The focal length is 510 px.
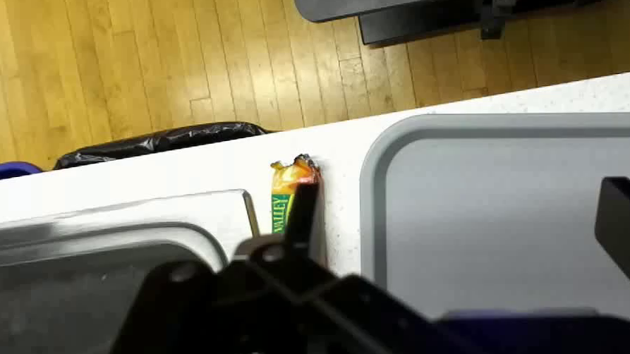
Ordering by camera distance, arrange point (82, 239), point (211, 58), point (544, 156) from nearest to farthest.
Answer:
point (544, 156), point (82, 239), point (211, 58)

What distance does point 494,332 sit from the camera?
0.295ft

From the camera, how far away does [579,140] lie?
1.277 ft

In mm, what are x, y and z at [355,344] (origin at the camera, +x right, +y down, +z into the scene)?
(7, 27, 85)

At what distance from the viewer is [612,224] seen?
0.14 metres

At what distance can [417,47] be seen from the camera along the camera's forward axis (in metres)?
1.23

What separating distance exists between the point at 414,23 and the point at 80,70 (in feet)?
2.96

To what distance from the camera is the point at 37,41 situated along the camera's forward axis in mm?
1452

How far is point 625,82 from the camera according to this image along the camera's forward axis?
377 millimetres

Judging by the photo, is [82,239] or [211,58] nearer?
[82,239]

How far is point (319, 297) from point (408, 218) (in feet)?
1.12

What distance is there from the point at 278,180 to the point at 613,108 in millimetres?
273

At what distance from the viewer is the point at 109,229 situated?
491 millimetres

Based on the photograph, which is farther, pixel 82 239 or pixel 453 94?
pixel 453 94

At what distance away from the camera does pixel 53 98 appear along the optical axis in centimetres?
146.3

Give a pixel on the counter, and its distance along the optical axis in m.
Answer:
(341, 177), 0.438 m

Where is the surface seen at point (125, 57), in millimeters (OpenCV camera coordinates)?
(-501, -319, 1403)

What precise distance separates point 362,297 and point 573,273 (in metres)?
0.37
